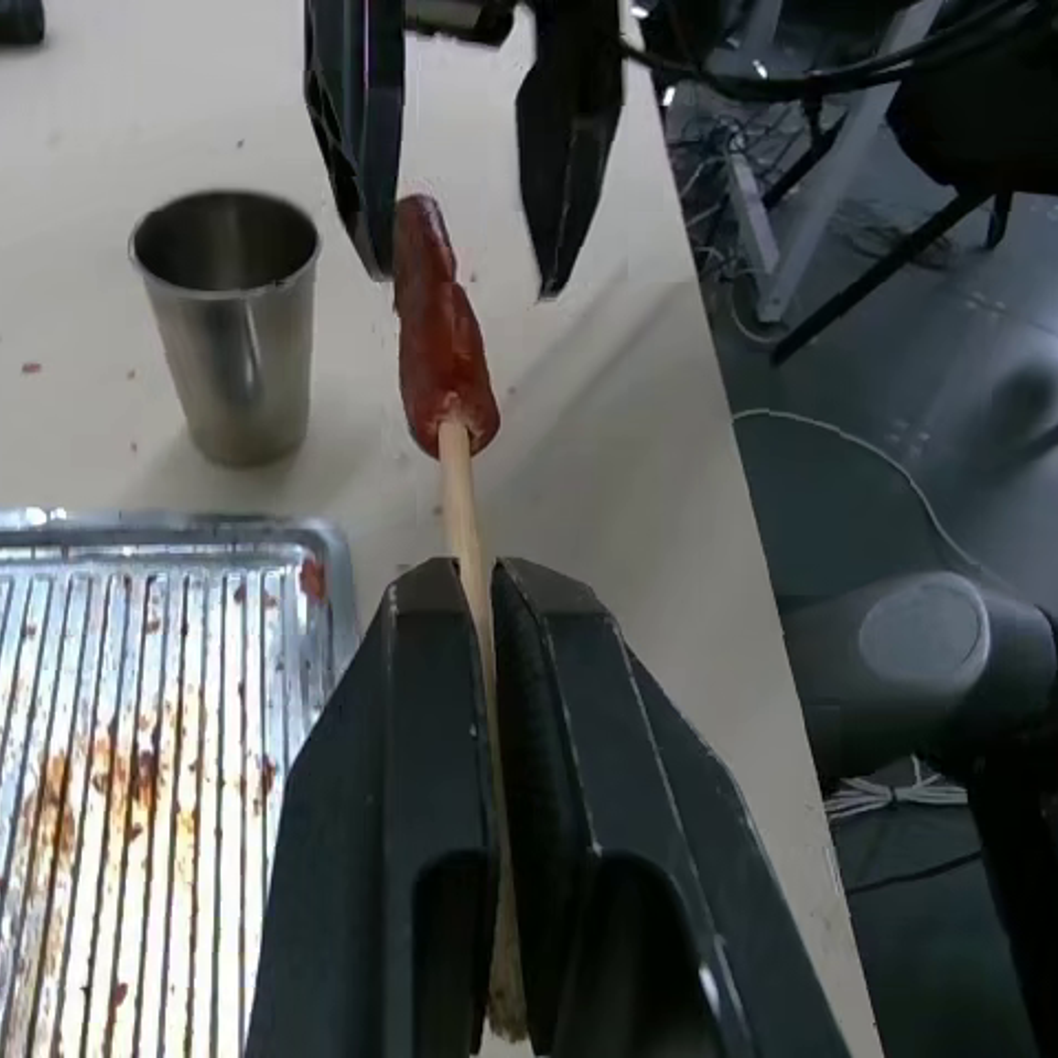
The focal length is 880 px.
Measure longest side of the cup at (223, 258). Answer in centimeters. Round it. 9
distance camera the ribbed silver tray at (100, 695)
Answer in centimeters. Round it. 26
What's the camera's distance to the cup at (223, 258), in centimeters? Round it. 31
